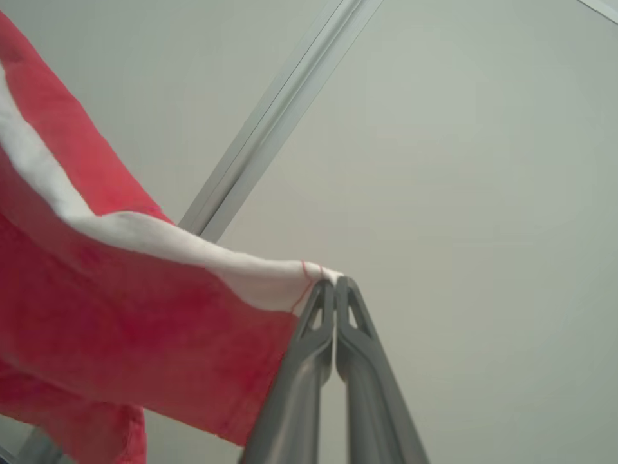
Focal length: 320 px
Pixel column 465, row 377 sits 45.4 cm from the camera.
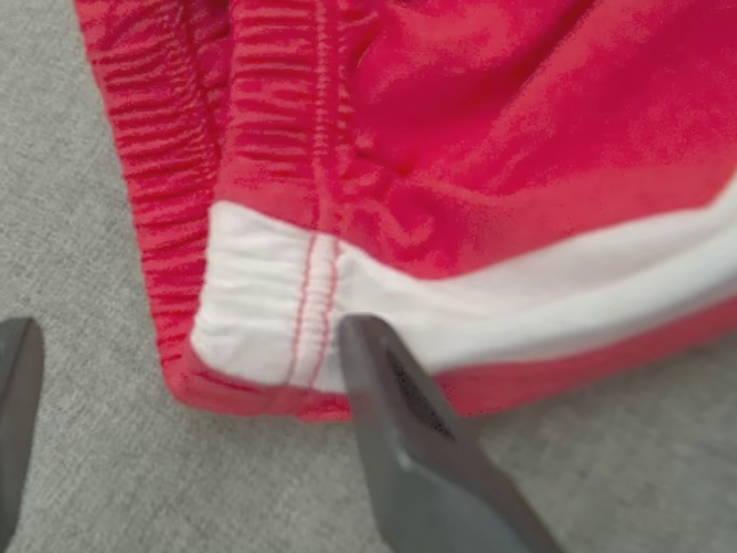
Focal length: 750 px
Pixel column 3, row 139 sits 16.9 cm from the camera.
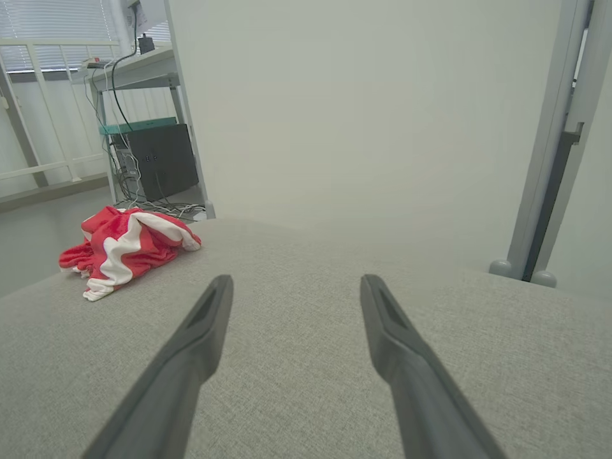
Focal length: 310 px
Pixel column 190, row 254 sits 45.0 cm from the camera.
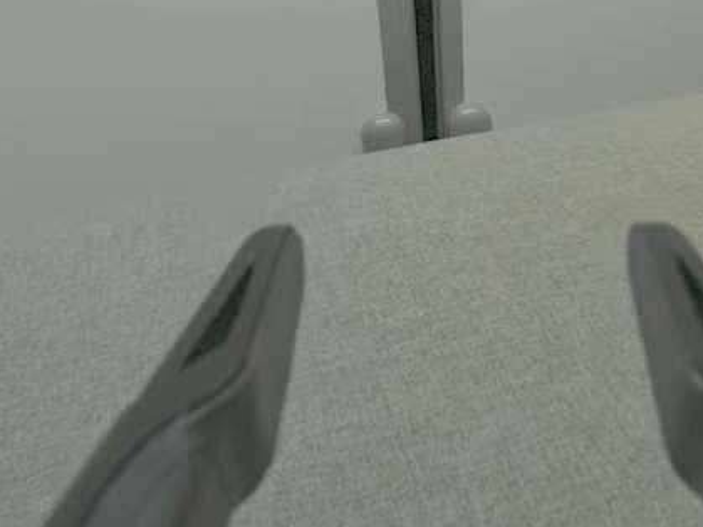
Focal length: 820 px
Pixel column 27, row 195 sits 69.2 cm from the camera.
